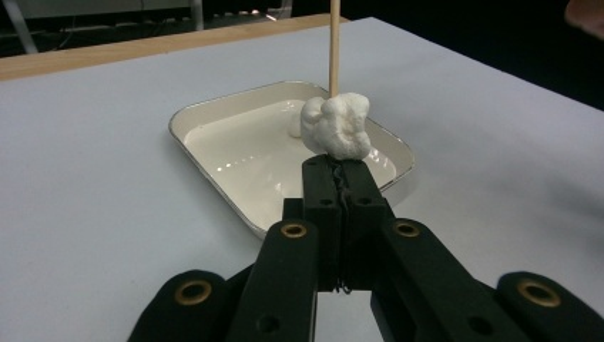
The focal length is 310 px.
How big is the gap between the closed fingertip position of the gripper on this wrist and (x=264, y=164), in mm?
126

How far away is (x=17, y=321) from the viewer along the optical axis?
13.6 cm

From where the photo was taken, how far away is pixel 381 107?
32.7 cm

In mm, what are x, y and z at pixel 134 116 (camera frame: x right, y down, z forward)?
(-139, -46, 257)

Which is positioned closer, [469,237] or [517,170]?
[469,237]

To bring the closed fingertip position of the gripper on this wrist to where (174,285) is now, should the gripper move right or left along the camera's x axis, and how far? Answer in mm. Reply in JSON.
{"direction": "left", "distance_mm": 34}

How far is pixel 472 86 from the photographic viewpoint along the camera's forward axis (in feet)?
1.34

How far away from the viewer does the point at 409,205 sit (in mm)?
225

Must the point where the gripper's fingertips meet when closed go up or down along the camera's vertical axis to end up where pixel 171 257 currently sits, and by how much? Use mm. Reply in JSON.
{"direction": "down", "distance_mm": 41}

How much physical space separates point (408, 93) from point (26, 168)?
1.177 feet

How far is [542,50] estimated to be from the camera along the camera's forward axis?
25.84 inches

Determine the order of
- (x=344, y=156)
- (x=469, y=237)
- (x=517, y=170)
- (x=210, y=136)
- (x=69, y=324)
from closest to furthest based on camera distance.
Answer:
(x=344, y=156), (x=69, y=324), (x=469, y=237), (x=210, y=136), (x=517, y=170)

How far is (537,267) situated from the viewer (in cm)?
20.2

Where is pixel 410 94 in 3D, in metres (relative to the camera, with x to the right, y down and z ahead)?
(0.129, -0.089, 0.360)

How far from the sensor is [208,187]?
211mm

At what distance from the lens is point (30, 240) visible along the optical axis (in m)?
0.16

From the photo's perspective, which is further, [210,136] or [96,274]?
[210,136]

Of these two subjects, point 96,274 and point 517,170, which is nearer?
point 96,274

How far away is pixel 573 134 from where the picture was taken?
0.35 meters

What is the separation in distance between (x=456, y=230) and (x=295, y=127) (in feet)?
0.48

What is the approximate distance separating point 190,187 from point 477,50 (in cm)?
80.4

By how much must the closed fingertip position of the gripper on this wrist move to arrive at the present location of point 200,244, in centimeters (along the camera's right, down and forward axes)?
(-6.9, 3.6, 6.6)

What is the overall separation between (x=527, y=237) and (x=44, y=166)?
338 mm

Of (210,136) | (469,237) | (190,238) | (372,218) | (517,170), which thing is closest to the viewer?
(372,218)

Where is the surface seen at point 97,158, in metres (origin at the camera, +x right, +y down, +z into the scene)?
(-0.142, -0.008, 0.215)

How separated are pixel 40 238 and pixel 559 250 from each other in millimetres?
328

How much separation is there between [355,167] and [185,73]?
281 millimetres
